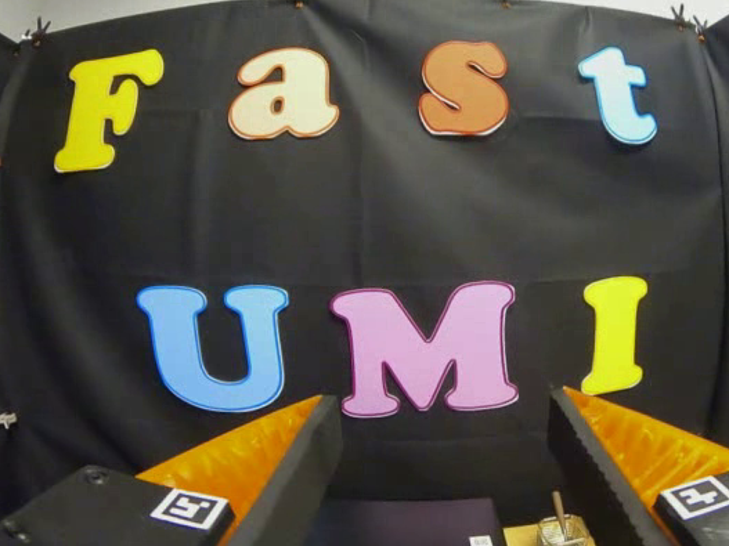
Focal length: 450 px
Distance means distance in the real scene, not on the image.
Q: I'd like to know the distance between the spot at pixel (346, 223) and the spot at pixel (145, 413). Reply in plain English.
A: It comes to 64.5 cm.
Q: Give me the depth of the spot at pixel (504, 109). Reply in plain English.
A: Depth: 86.6 cm.
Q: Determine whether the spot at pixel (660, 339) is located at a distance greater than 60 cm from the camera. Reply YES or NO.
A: YES
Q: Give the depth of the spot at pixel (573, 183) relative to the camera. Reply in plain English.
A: Close to 86.4 cm.
